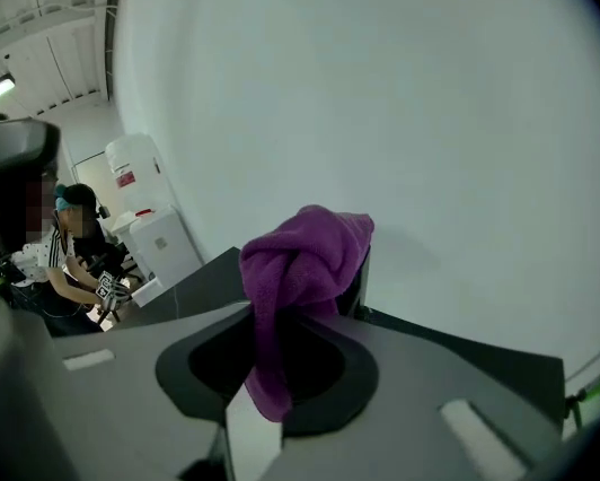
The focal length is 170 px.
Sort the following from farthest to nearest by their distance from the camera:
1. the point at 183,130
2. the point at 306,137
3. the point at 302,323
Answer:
the point at 183,130
the point at 306,137
the point at 302,323

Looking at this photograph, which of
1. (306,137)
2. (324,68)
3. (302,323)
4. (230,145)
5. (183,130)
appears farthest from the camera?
(183,130)

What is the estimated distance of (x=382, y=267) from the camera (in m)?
0.243

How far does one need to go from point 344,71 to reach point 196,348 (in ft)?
0.812

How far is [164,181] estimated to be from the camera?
770 millimetres

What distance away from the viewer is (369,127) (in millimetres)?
154

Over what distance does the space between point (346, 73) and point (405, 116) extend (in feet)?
0.248

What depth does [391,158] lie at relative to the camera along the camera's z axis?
0.160 metres

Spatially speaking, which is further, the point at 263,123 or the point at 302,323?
the point at 263,123

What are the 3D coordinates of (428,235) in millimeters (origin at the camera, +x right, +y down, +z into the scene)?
(151, -3, 180)

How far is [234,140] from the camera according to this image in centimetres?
27.3

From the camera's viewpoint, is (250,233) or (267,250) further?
(250,233)

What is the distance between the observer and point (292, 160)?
22.9 centimetres

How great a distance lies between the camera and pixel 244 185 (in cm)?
32.8

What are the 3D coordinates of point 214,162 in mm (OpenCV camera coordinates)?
(-203, -187, 351)

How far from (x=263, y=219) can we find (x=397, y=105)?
29.6 cm

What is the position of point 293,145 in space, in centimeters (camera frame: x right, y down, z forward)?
(-0.6, -13.1, 21.3)

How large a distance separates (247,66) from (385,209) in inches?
11.19

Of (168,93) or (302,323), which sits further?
(168,93)

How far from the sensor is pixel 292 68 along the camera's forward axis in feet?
0.490

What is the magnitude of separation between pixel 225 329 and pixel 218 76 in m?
0.379

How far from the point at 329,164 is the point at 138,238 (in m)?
1.065

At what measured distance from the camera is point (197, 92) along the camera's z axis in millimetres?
253
